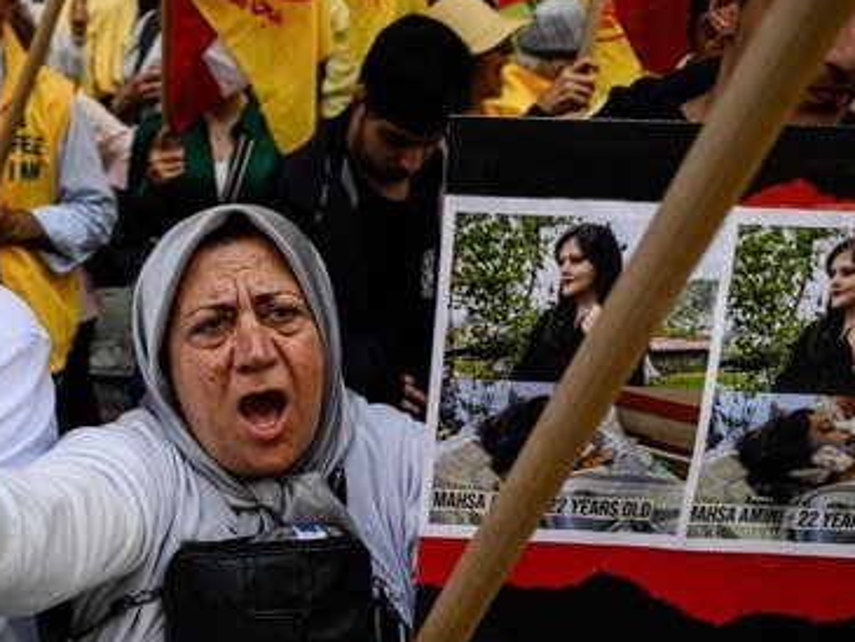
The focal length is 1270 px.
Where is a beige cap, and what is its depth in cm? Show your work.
Position in the image: (474, 22)
Edges: (434, 3), (511, 36)
Span in the image = √((511 - 434)² + (36 - 3)²) = 84 px
Physical span ≈ 17.3 cm
Depth = focal length · physical span / span in the image = 1270 · 17.3 / 84 = 261.6 cm
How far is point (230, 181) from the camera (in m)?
2.493
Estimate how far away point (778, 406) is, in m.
1.000
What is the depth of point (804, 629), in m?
1.039
